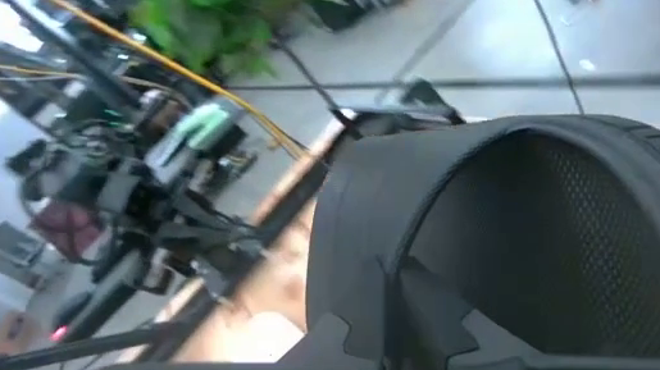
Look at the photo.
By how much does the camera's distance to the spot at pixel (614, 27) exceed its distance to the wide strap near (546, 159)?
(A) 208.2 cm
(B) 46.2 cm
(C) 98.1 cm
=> A
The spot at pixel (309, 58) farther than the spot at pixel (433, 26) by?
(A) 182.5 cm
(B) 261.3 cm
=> A
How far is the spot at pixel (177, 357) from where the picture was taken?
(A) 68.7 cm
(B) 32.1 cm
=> A
